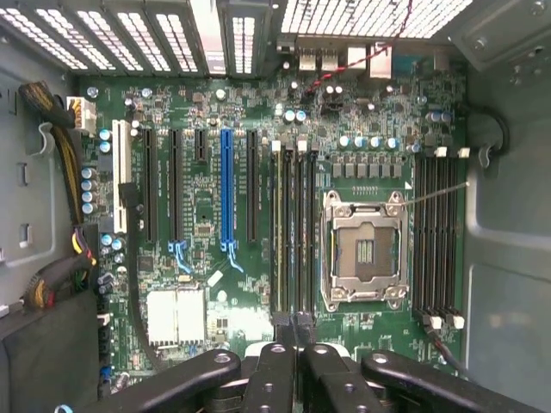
**Question:** Looking at this photo, what's the depth of the motherboard at (207, 215)? (Unit: mm)
**Answer:** 278 mm

**Question:** How far does point (79, 145) lie from the point of view of this shot? (Unit: mm)
**Answer:** 262 mm

**Question:** From the viewpoint of this shot, is point (183, 260) under 400 mm away? (Y/N)
**Answer:** Y

